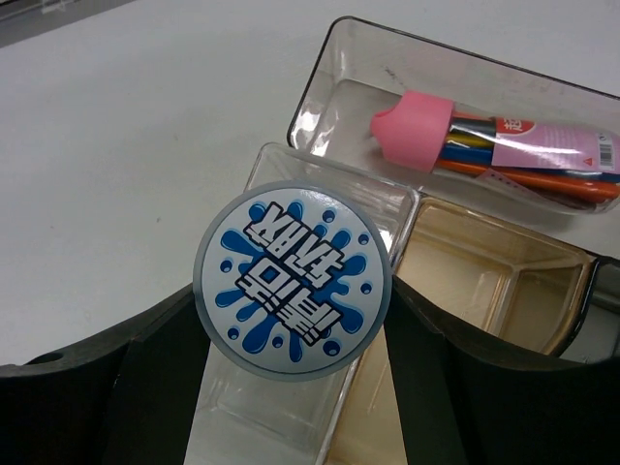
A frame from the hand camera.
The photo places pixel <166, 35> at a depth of 28.0cm.
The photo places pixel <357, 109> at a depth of 25.0cm.
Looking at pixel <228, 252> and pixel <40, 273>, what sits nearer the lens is pixel <228, 252>.
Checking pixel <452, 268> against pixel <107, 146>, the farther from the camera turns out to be pixel <107, 146>.
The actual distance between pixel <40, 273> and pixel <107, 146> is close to 9.9cm.
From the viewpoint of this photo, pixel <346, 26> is 19.4cm away.
